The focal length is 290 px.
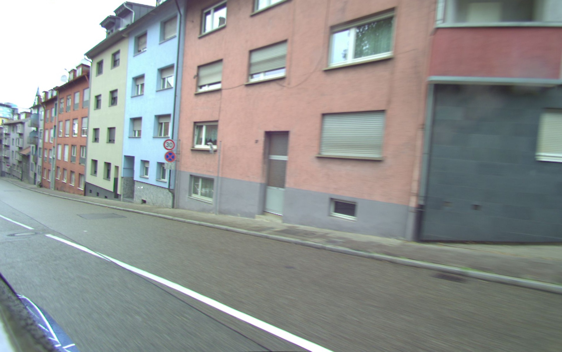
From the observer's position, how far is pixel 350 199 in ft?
28.7

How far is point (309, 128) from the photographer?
984cm

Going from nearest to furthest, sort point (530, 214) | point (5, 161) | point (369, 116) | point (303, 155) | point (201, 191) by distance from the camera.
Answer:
point (530, 214)
point (369, 116)
point (303, 155)
point (201, 191)
point (5, 161)

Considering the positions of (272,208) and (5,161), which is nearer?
(272,208)

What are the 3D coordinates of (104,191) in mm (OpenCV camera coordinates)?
(-13916, 1327, 23686)

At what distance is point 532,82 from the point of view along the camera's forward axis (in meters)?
6.58

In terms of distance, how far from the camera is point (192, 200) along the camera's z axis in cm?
1471

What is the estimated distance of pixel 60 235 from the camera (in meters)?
7.80

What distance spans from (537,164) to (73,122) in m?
38.3

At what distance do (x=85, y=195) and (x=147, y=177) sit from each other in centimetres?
1335

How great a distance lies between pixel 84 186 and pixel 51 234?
22566mm

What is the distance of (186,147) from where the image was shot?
15.3m

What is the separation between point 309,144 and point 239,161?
3670 mm

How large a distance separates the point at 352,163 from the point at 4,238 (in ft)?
31.0

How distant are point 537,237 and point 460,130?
285cm

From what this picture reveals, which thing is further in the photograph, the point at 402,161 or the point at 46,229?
the point at 46,229

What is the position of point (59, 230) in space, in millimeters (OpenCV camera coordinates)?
(-6603, 1624, 8872)

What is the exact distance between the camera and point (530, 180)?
6.62m

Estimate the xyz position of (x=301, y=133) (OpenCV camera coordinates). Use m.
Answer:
(0.86, -1.40, 10.08)

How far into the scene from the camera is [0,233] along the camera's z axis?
8.21m

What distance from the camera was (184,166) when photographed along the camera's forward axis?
15397mm

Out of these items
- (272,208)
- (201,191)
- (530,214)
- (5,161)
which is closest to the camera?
(530,214)
